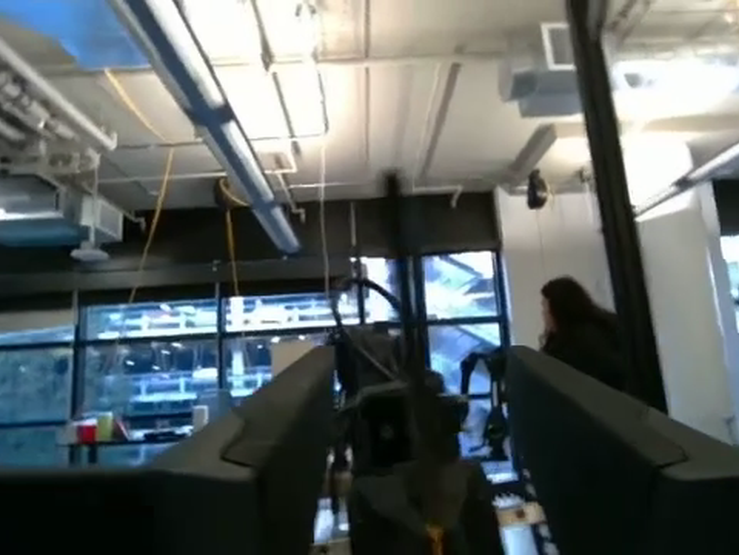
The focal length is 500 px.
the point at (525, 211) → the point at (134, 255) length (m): 3.708
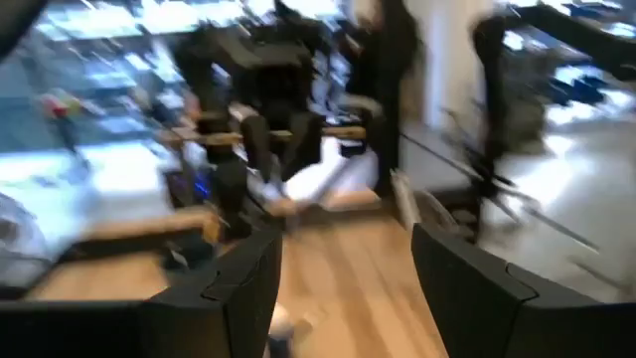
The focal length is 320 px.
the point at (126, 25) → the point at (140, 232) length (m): 4.022
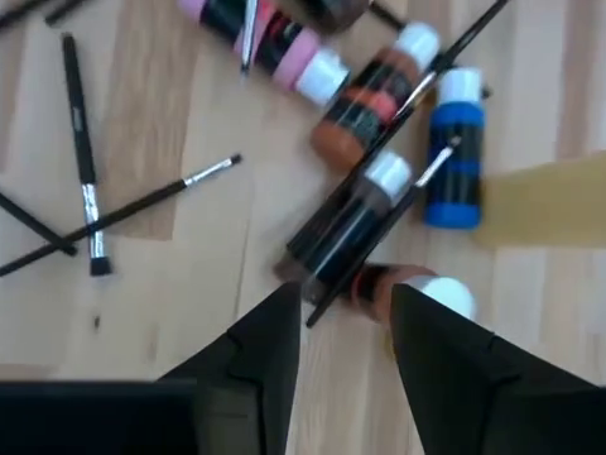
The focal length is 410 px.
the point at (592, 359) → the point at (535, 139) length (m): 0.172
